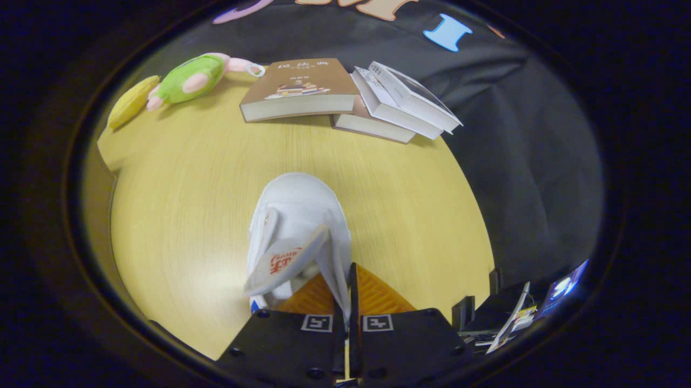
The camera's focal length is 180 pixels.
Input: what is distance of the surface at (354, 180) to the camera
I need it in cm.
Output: 24.3 cm
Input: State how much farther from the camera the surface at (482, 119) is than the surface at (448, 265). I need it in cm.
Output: 34.1 cm
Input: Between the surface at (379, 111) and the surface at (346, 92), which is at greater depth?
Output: the surface at (379, 111)
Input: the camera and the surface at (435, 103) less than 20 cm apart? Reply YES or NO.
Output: NO
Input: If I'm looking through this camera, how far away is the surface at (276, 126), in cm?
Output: 22.9 cm
